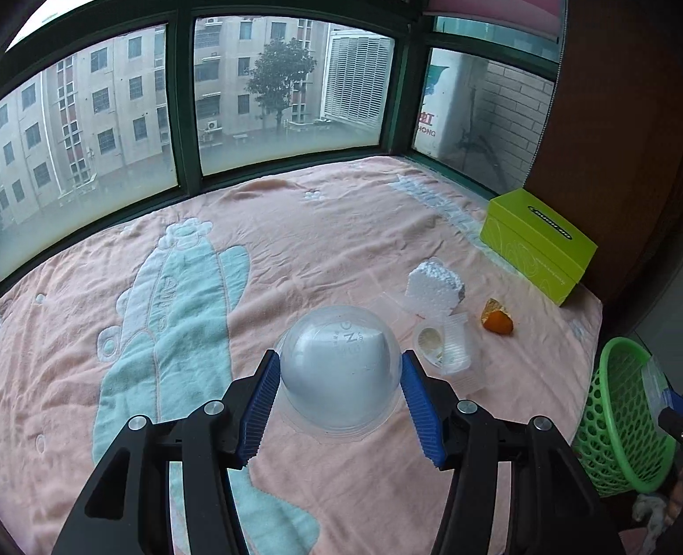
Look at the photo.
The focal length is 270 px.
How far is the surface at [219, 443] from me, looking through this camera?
~6.1 cm

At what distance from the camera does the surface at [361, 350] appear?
~14.0 cm

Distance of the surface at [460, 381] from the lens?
~25.1 cm

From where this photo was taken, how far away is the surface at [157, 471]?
~4.9 cm

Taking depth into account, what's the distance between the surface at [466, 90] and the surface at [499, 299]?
~91.5 cm

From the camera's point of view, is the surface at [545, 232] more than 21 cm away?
Yes

